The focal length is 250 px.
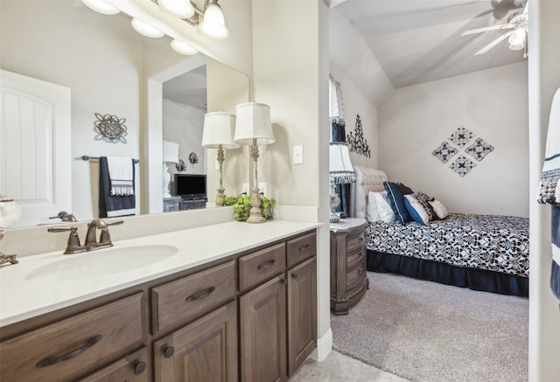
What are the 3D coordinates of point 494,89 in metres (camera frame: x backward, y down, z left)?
(-4.05, -1.61, -3.42)

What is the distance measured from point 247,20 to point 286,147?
1.05 metres

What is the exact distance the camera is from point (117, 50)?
1.25 metres

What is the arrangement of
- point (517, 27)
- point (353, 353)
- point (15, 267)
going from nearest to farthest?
point (15, 267)
point (353, 353)
point (517, 27)

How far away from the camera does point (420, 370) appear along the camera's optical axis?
1.52 metres

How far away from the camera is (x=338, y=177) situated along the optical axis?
2.61m

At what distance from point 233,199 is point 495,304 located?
101 inches

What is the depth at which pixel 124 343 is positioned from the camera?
0.69 meters

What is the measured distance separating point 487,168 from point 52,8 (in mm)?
5306

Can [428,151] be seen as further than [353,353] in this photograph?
Yes

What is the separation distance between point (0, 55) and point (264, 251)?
1235mm

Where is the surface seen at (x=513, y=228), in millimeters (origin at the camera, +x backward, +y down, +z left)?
(-2715, 401, -2485)

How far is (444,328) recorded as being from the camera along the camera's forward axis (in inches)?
77.1

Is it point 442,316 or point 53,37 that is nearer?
point 53,37

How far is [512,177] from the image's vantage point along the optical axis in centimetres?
396

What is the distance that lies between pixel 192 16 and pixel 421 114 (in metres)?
4.40

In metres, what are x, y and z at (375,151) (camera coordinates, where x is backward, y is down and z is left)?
(-4.89, -0.76, -1.84)

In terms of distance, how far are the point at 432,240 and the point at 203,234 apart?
259 cm

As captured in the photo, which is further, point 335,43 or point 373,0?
point 335,43

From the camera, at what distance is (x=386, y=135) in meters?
4.93

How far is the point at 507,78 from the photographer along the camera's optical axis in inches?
156

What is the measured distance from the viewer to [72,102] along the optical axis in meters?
1.10

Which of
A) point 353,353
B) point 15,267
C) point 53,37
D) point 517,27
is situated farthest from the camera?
point 517,27
